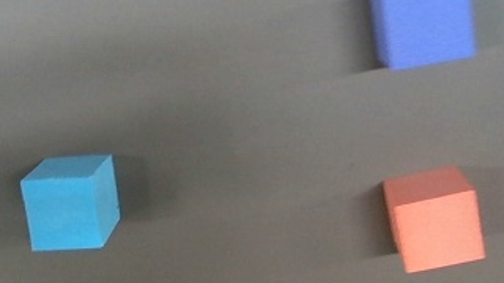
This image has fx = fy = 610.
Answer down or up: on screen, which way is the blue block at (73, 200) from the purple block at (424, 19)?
down
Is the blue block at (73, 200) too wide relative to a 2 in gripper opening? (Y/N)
Y
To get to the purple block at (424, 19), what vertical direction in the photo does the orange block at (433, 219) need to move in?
up
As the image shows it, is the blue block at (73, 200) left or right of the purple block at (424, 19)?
left
